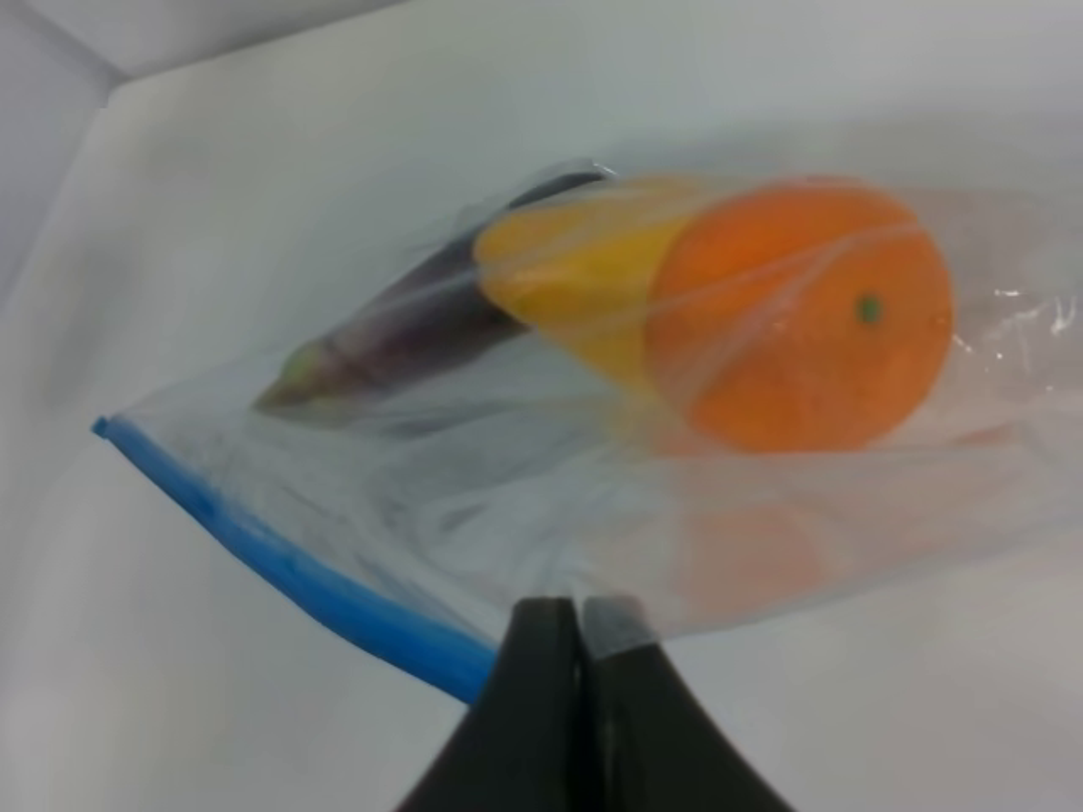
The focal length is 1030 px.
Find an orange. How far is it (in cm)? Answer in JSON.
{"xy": [799, 325], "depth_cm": 31.6}
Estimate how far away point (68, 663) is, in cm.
51.4
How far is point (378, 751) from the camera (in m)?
0.374
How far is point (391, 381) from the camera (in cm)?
44.5
